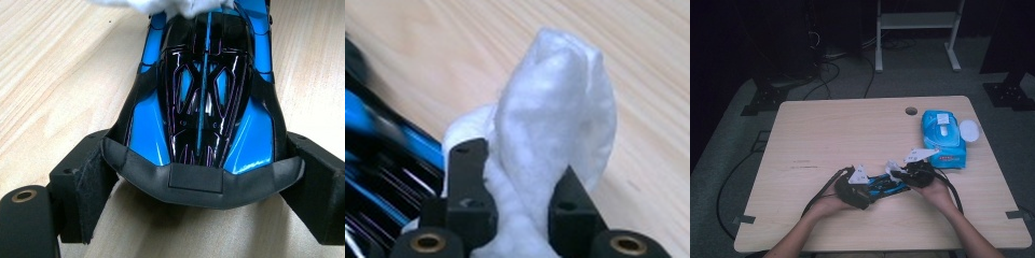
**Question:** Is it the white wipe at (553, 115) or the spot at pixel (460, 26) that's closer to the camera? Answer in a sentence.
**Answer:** Between the spot at pixel (460, 26) and the white wipe at (553, 115), the nearer to the camera turns out to be the white wipe at (553, 115).

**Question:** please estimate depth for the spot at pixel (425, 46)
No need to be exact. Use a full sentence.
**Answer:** The distance between the camera and the spot at pixel (425, 46) comes out to 20 centimeters.

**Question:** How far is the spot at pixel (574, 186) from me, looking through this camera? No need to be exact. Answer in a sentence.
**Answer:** The spot at pixel (574, 186) has a depth from the camera of 9 centimeters.

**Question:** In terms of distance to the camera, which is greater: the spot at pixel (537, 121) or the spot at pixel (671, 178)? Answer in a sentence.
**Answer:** Between the spot at pixel (671, 178) and the spot at pixel (537, 121), the one that lies farther from the camera is the spot at pixel (671, 178).

